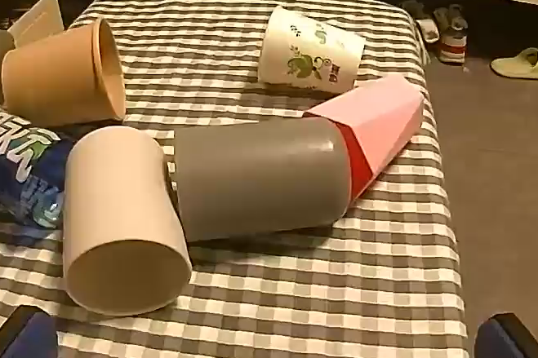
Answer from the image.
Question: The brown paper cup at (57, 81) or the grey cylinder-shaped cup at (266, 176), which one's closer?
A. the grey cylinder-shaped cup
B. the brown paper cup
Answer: A. the grey cylinder-shaped cup

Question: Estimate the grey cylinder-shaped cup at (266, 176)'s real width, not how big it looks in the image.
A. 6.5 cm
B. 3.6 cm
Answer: A. 6.5 cm

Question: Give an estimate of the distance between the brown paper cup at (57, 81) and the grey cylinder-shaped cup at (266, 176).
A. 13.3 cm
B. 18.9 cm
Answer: B. 18.9 cm

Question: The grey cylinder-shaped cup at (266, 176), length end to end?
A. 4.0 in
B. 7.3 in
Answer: A. 4.0 in

